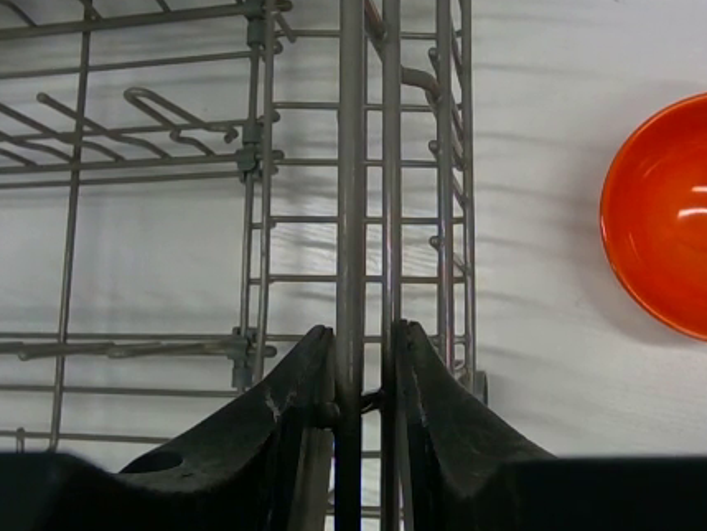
<question>Determine whether the spot at (139,442) is positioned at a distance of less than 20 in from the camera.
A: Yes
B: No</question>
<answer>A: Yes</answer>
<question>Could you figure out which of the spot at (557,213) and the spot at (55,396) is farther away?
A: the spot at (557,213)
B: the spot at (55,396)</question>
<answer>B: the spot at (55,396)</answer>
<question>Farther one, the spot at (419,35) or the spot at (701,327)?
A: the spot at (701,327)
B: the spot at (419,35)</question>
<answer>B: the spot at (419,35)</answer>
<question>Please estimate how far the spot at (419,35) lies from the spot at (463,320).
A: 6.2 in
B: 3.6 in
C: 2.0 in</question>
<answer>A: 6.2 in</answer>
<question>What's the depth of the spot at (463,320) in this frame?
A: 44.6 in
B: 24.8 in
C: 80.4 in
D: 13.8 in</question>
<answer>D: 13.8 in</answer>
